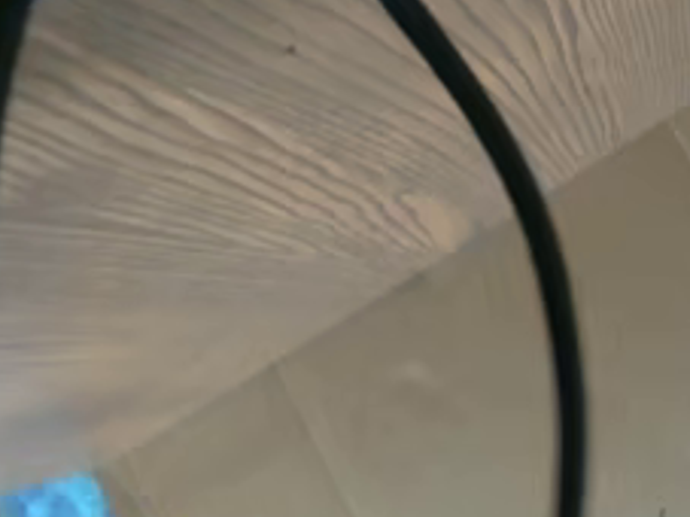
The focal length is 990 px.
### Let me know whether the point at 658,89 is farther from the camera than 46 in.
No.

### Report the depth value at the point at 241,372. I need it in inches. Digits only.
32.8

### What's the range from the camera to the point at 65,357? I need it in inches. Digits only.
20.4

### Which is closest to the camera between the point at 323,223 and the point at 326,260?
point at 323,223

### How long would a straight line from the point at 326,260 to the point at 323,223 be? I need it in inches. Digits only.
3.4

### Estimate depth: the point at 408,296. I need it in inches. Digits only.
33.2

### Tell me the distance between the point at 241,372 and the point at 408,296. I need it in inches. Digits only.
6.1

